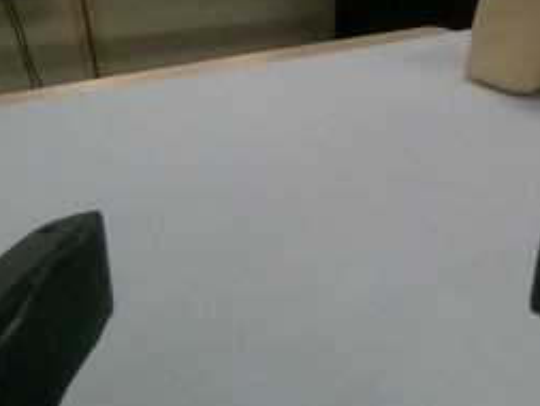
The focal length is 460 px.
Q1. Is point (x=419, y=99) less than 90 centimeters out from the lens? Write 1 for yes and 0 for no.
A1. 1

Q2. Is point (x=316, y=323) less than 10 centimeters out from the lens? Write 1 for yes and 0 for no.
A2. 0

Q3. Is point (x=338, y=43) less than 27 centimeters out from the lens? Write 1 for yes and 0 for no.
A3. 0

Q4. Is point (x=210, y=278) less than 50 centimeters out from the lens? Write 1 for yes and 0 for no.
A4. 1

